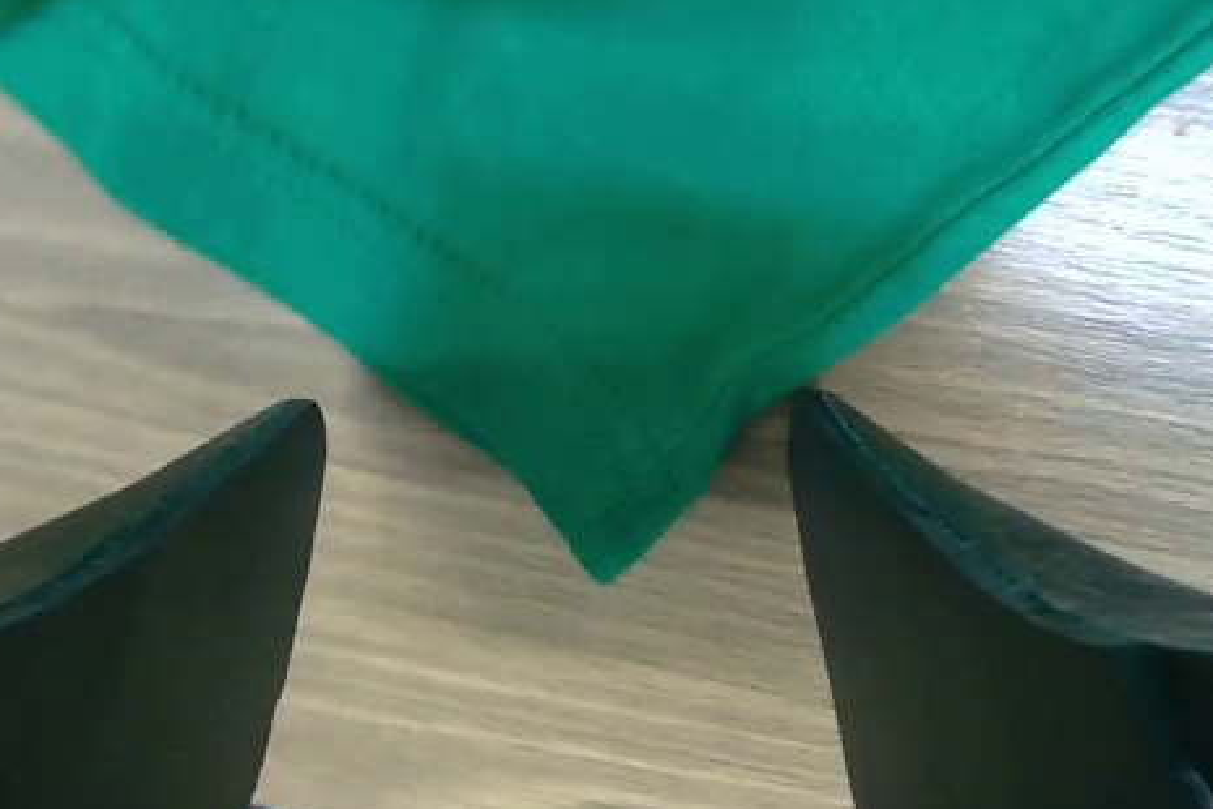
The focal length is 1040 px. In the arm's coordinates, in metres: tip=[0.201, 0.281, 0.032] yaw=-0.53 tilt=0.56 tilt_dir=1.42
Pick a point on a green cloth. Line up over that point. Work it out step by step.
Green cloth: at (598, 22)
Going straight down, the gripper lands at: (566, 398)
Gap right in the picture ≈ 0.007 m
Gap up in the picture ≈ 0.056 m
Picture right, in the arm's axes = (cos(yaw), sin(yaw)) = (cos(-0.53), sin(-0.53)) = (0.863, -0.506)
Picture up, in the arm's axes = (-sin(yaw), cos(yaw)) = (0.506, 0.863)
Move = gap right × picture right + gap up × picture up = 0.007 × (0.863, -0.506) + 0.056 × (0.506, 0.863) = (0.034, 0.045) m
Target = tip + move = (0.201, 0.281) + (0.034, 0.045) = (0.235, 0.326) m
Length of the move = √(0.034² + 0.045²) = 0.056 m
Already lined up (within 0.02 m)? 0.056 ≥ 0.02, so no
